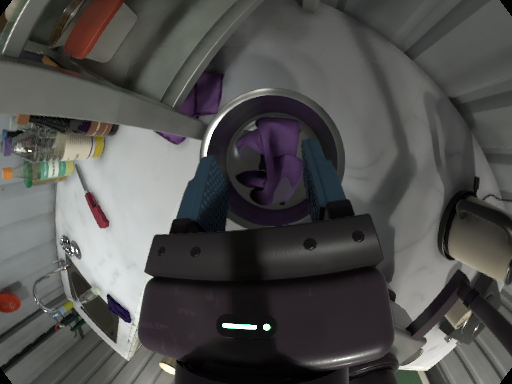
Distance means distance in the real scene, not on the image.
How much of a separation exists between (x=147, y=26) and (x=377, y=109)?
40.1 cm

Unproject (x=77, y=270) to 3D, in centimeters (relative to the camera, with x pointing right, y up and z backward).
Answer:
(-81.1, -35.7, -51.7)

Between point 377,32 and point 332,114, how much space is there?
250 millimetres

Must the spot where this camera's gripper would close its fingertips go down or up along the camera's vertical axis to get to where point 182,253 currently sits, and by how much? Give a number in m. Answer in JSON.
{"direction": "down", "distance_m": 0.042}

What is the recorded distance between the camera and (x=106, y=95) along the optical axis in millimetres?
82

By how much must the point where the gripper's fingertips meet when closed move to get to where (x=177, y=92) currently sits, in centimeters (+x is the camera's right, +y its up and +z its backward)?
(-8.8, 8.9, -3.8)

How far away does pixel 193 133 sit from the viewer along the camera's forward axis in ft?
0.735

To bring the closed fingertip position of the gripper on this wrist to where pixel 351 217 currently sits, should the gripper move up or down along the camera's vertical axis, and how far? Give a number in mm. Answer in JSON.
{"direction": "down", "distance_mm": 27}

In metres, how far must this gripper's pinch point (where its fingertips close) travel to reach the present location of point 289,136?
0.164

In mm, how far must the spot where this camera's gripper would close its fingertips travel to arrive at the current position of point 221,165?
171

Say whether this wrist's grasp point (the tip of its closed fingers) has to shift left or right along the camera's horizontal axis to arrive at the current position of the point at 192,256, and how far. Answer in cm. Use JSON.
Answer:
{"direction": "left", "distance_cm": 2.9}

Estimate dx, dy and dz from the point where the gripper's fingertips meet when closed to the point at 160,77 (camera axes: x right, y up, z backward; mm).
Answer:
(-110, 110, -32)

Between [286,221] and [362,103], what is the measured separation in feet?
0.840

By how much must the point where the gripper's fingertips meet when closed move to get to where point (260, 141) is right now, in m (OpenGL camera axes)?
(0.002, 0.050, -0.114)

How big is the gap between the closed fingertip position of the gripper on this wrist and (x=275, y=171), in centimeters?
12.5

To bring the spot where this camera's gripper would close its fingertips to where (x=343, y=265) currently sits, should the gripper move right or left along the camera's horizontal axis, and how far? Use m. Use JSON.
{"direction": "right", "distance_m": 0.024}

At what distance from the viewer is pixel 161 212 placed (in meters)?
0.375

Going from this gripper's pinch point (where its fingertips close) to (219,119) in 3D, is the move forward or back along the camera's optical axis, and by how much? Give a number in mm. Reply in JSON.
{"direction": "forward", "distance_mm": 94}

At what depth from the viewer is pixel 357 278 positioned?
4.8 cm

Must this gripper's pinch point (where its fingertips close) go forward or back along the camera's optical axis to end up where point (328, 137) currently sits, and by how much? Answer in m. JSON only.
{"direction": "forward", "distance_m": 0.095}
